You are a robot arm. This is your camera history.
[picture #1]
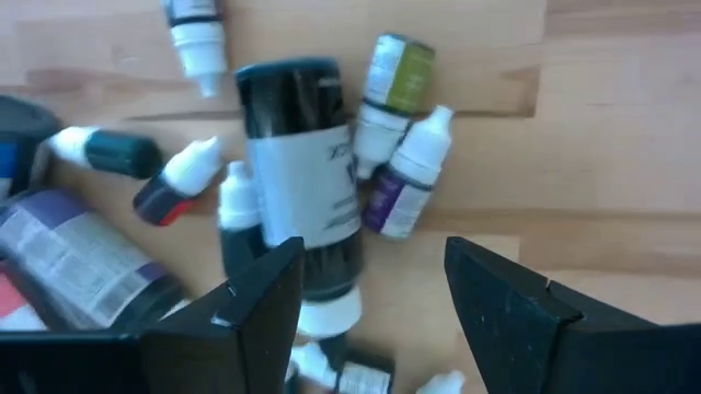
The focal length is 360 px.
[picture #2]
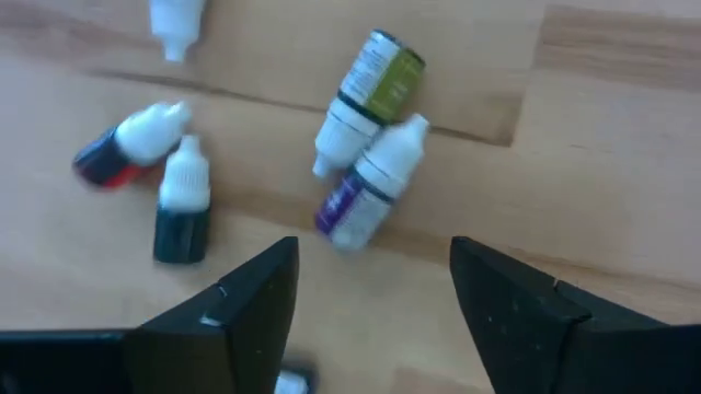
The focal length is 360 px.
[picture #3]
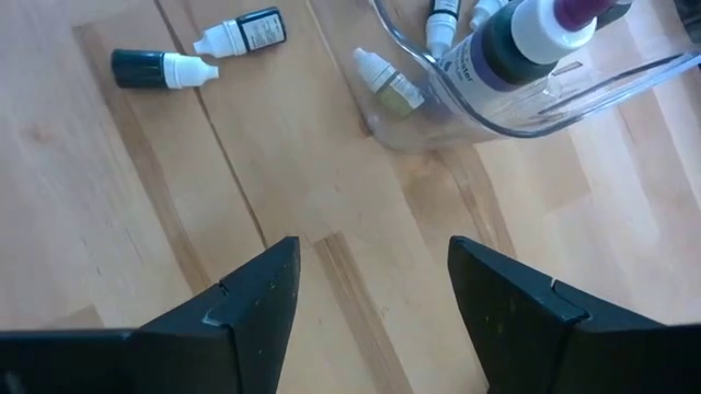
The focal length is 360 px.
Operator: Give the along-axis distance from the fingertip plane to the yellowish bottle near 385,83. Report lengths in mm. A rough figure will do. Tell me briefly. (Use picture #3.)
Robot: 114 mm ahead.
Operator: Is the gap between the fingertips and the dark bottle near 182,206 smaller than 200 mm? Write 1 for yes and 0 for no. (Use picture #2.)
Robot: 1
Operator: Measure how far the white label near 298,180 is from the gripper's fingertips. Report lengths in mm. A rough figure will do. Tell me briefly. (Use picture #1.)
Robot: Looks like 35 mm.
